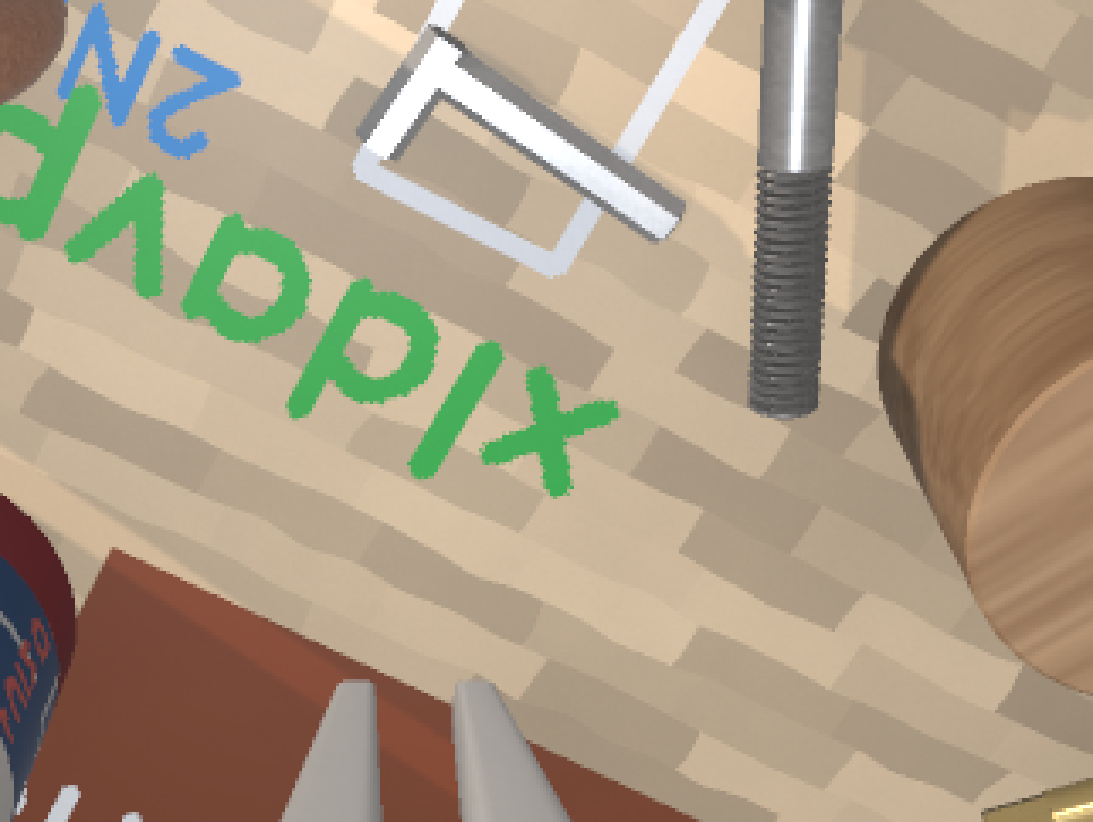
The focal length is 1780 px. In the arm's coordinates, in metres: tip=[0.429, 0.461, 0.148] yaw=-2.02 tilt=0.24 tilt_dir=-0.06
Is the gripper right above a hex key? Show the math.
Hex key: pixel (517, 127)
Where the gripper would land: (439, 275)
Gap right in the picture ≈ 0.011 m
Gap up in the picture ≈ 0.024 m
Picture right, in the arm's axes = (cos(yaw), sin(yaw)) = (cos(-2.02), sin(-2.02)) = (-0.434, -0.901)
Picture up, in the arm's axes = (-sin(yaw), cos(yaw)) = (0.901, -0.434)
Move = gap right * picture right + gap up * picture up = 0.011 * (-0.434, -0.901) + 0.024 * (0.901, -0.434) = (0.017, -0.020) m
Target = tip + move = (0.429, 0.461) + (0.017, -0.020) = (0.446, 0.441) m
Distance to move = sqrt(0.017^2 + (-0.020)^2) = 0.026 m
Lined up (within 0.02 m)? 0.026 >= 0.02, so no
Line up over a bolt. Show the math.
Bolt: pixel (799, 100)
Where the gripper would land: (439, 275)
Gap right in the picture ≈ 0.046 m
Gap up in the picture ≈ 0.031 m
Picture right, in the arm's axes = (cos(yaw), sin(yaw)) = (cos(-2.02), sin(-2.02)) = (-0.434, -0.901)
Picture up, in the arm's axes = (-sin(yaw), cos(yaw)) = (0.901, -0.434)
Move = gap right * picture right + gap up * picture up = 0.046 * (-0.434, -0.901) + 0.031 * (0.901, -0.434) = (0.008, -0.055) m
Target = tip + move = (0.429, 0.461) + (0.008, -0.055) = (0.437, 0.406) m
Distance to move = sqrt(0.008^2 + (-0.055)^2) = 0.056 m
Lined up already (within 0.02 m)? 0.056 >= 0.02, so no
